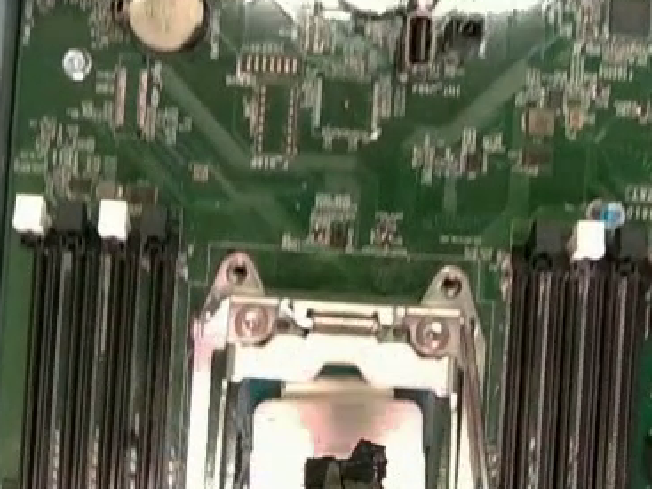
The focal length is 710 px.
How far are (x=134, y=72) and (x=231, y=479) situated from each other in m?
0.110

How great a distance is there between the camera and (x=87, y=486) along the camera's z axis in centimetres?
18.5

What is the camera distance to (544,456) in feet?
0.619

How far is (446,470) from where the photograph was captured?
189mm

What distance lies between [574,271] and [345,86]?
2.98 inches

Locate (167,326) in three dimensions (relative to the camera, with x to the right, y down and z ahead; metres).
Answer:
(-0.041, 0.021, 0.184)

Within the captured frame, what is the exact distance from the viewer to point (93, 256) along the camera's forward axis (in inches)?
7.06

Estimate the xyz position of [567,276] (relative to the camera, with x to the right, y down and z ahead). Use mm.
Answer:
(62, 8, 184)

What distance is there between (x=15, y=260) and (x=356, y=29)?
108 millimetres

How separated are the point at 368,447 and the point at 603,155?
0.097 meters

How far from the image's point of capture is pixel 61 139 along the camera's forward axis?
183mm

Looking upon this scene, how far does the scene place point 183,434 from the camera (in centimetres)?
18.6

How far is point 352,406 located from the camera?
0.181m

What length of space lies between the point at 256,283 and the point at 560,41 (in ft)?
0.338

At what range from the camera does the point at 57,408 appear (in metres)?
0.184

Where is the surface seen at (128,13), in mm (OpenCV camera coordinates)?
(-51, -60, 177)

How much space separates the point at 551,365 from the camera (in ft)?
0.613

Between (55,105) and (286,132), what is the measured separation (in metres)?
0.062
